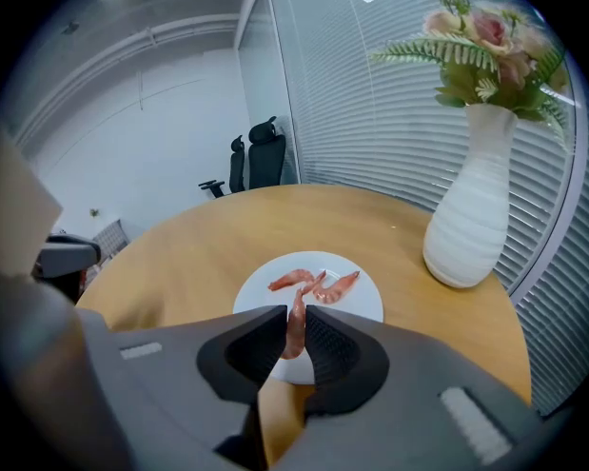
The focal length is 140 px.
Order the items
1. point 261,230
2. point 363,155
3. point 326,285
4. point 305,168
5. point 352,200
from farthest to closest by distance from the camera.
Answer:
1. point 305,168
2. point 363,155
3. point 352,200
4. point 261,230
5. point 326,285

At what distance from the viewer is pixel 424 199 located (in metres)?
0.317

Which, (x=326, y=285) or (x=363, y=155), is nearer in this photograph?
(x=326, y=285)

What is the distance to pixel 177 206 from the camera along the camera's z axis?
5.550 feet

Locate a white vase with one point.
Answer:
(475, 214)

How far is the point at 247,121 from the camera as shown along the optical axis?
1.507 metres

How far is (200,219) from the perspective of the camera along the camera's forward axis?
1.424 feet

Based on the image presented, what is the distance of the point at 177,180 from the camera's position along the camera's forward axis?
154.5 centimetres

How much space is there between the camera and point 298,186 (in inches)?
24.13

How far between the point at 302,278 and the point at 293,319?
0.239ft

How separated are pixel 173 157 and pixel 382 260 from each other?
2.328 m

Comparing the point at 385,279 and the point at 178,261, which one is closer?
the point at 385,279

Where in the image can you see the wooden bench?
[189,246]

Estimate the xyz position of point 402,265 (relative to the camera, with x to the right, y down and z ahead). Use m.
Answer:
(0.153, 0.043, 0.171)

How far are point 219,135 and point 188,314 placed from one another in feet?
6.896

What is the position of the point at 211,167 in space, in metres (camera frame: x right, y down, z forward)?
(-1.107, -0.902, 1.660)

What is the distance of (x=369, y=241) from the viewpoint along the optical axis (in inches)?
8.99

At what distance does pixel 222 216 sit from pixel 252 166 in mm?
911

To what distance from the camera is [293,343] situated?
0.098 meters
